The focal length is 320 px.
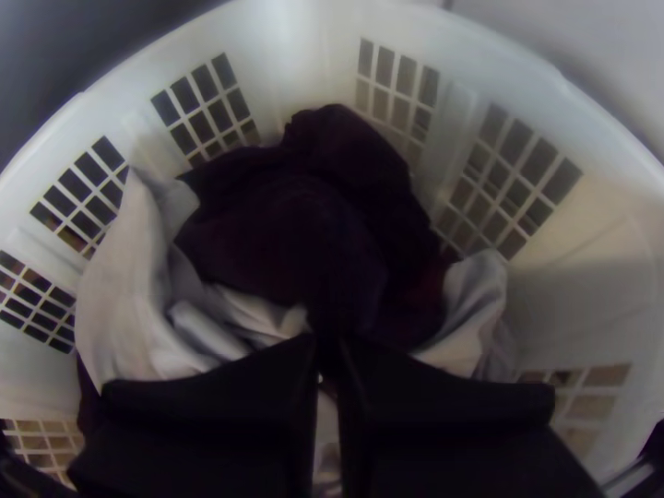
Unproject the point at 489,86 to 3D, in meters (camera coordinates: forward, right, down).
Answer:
(0.173, 0.105, -0.109)

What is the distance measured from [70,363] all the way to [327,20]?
45.3cm

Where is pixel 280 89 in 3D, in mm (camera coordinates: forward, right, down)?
(296, -52, -164)

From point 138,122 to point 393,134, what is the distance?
231 mm

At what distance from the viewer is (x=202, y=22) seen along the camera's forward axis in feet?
0.68

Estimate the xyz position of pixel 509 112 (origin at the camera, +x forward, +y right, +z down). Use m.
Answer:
(0.174, 0.118, -0.091)

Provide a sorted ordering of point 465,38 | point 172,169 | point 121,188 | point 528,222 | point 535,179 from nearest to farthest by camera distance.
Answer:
point 465,38
point 535,179
point 528,222
point 121,188
point 172,169

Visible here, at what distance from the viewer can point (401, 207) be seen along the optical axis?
275mm

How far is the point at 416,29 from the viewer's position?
7.26 inches

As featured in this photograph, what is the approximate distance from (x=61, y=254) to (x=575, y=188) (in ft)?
1.42

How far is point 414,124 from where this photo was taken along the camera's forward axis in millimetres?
252

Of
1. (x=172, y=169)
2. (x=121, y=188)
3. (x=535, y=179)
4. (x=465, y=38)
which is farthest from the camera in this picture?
(x=172, y=169)

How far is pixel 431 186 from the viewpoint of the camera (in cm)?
28.8

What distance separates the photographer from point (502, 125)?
186 millimetres

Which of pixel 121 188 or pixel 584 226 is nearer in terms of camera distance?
pixel 584 226

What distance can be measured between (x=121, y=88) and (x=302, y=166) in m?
0.17

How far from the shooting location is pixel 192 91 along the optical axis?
0.24 meters

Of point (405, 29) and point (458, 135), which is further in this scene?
point (458, 135)

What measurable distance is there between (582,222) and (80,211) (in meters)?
0.41

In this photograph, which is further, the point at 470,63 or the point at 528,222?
the point at 528,222

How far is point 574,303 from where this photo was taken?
0.20 m

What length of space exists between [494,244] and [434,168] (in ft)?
0.29

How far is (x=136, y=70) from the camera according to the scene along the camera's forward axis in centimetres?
19.3
